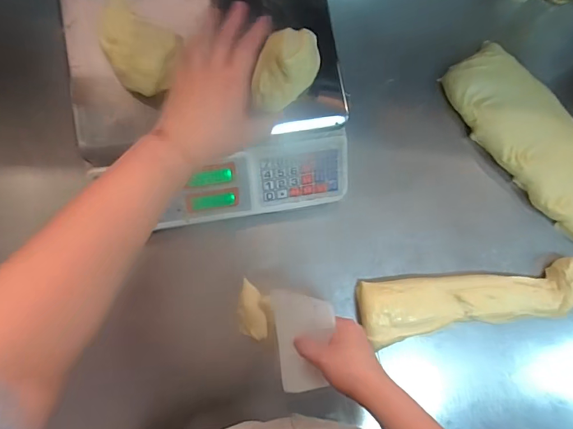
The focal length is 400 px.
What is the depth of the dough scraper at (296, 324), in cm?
50.1
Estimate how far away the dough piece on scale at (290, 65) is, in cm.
46.1
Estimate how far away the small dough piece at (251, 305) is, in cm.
57.2
